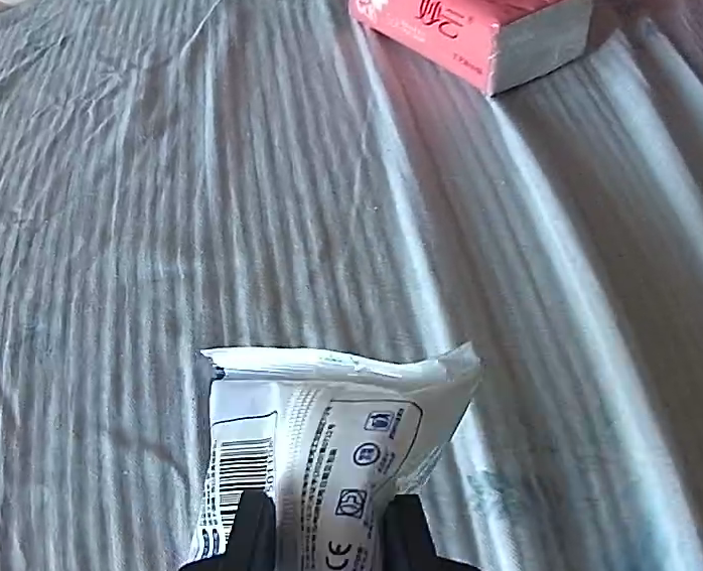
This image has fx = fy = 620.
Pixel <483, 292> is at a depth of 0.249 m.
In camera coordinates, pixel <624, 245> has a depth of 0.260 m.
Of pixel <405, 460> and pixel <585, 562>, the one sitting further away is pixel <585, 562>.
Out of pixel <697, 232> and pixel <532, 87>, closest to the camera is pixel <697, 232>.
From the lens, pixel <534, 166> is about 0.288 m away.
